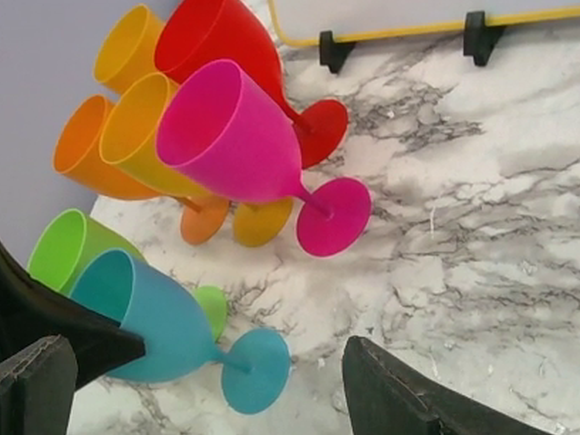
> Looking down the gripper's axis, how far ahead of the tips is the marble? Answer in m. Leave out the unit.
0.156
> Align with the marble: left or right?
right
